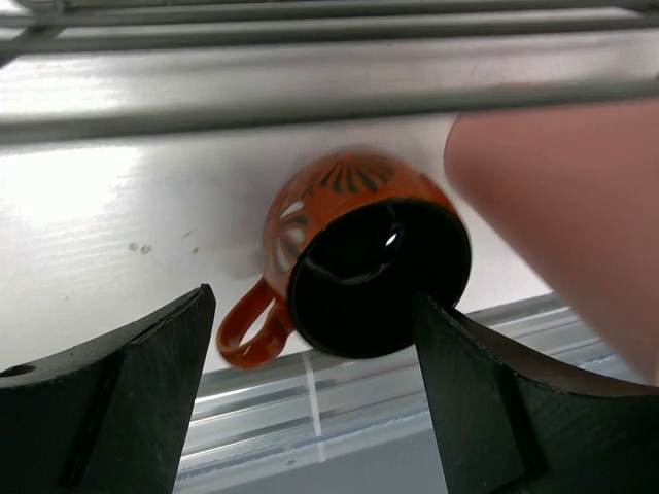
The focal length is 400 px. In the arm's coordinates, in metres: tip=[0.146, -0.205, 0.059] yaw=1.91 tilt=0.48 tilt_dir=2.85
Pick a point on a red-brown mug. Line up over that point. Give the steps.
Red-brown mug: pixel (362, 231)
Where the gripper would land: (309, 292)
Gap right in the image ≈ 0.033 m
Gap up in the image ≈ 0.006 m
Image right, in the arm's axes = (cos(yaw), sin(yaw)) = (cos(1.91), sin(1.91)) = (-0.333, 0.943)
Image up, in the arm's axes = (-sin(yaw), cos(yaw)) = (-0.943, -0.333)
Move = gap right * image right + gap up * image up = 0.033 * (-0.333, 0.943) + 0.006 * (-0.943, -0.333) = (-0.017, 0.029) m
Target = tip + move = (0.146, -0.205) + (-0.017, 0.029) = (0.129, -0.176) m
Distance to move = sqrt((-0.017)^2 + 0.029^2) = 0.034 m
Lined up to begin with (within 0.02 m)? 0.034 >= 0.02, so no
